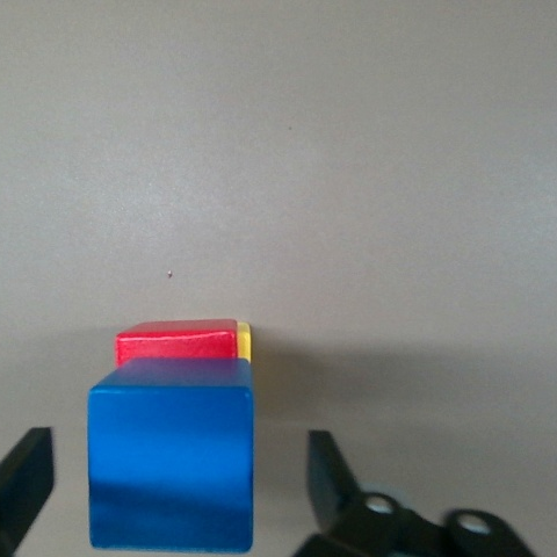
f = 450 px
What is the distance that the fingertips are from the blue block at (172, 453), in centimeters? 2.8 cm
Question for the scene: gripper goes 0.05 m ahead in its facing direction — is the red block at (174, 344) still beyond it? No
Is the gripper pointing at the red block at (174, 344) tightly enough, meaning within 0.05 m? Yes
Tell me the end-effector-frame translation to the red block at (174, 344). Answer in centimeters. 0.6 cm left, 3.0 cm up and 2.9 cm forward
